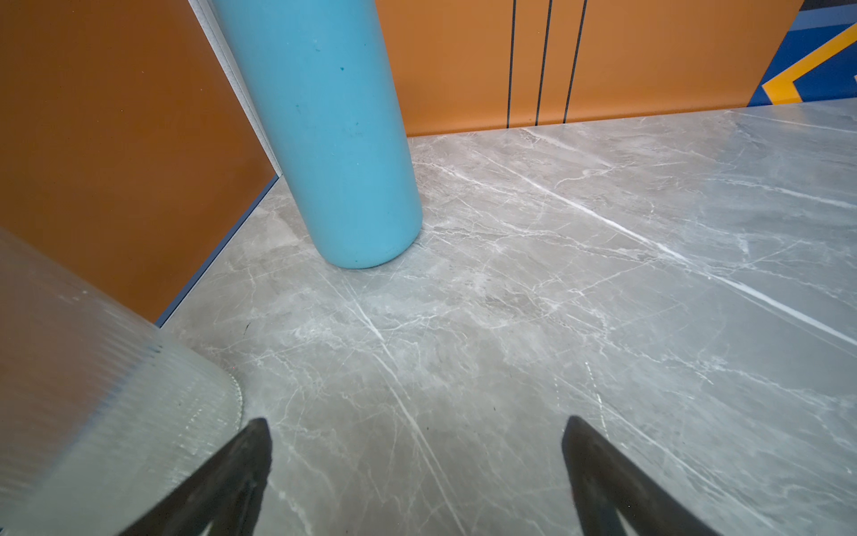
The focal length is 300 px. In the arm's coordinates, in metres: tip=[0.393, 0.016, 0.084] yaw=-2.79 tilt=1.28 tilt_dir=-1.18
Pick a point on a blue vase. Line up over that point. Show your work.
Blue vase: pixel (308, 47)
Going straight down, the gripper lands at: (435, 492)
Error right in the image ≈ -0.041 m
Error up in the image ≈ 0.142 m
Image right, in the arm's axes = (cos(yaw), sin(yaw)) = (cos(-2.79), sin(-2.79)) = (-0.939, -0.344)
Image up, in the arm's axes = (-sin(yaw), cos(yaw)) = (0.344, -0.939)
Move = error right × image right + error up × image up = -0.041 × (-0.939, -0.344) + 0.142 × (0.344, -0.939) = (0.087, -0.119) m
Target = tip + move = (0.393, 0.016) + (0.087, -0.119) = (0.480, -0.103) m
Length of the move = √(0.087² + (-0.119)²) = 0.147 m
Lined up to begin with (within 0.02 m)? 0.147 ≥ 0.02, so no
